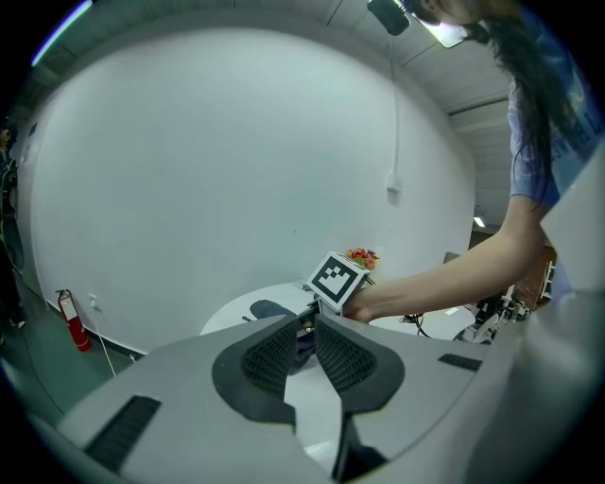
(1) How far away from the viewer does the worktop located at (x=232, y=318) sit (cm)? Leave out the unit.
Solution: 32.5
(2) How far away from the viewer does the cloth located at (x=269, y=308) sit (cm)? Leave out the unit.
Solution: 27.8
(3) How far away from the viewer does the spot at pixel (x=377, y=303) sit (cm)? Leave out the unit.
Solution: 18.8
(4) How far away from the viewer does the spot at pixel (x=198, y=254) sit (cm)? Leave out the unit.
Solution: 51.7
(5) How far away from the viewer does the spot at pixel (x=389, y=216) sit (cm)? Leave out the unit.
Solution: 75.5
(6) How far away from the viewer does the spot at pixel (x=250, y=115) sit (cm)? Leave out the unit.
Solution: 46.2
